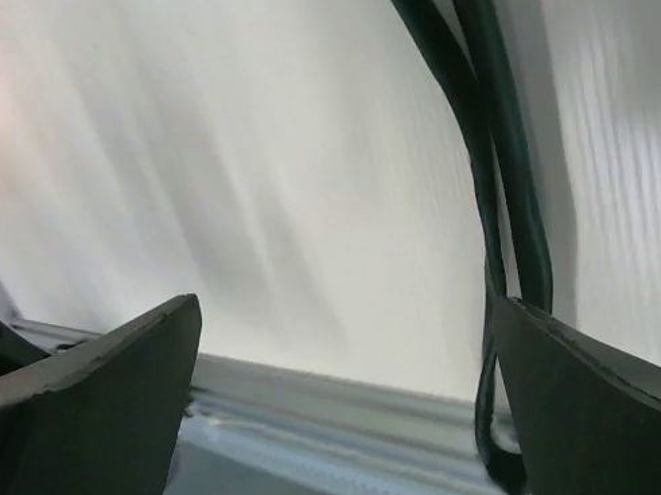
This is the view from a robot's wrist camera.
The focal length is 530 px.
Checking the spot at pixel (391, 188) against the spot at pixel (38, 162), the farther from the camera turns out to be the spot at pixel (38, 162).
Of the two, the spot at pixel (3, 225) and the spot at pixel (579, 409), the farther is the spot at pixel (3, 225).
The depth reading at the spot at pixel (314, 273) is 14 in.
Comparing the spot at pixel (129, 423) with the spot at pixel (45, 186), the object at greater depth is the spot at pixel (45, 186).
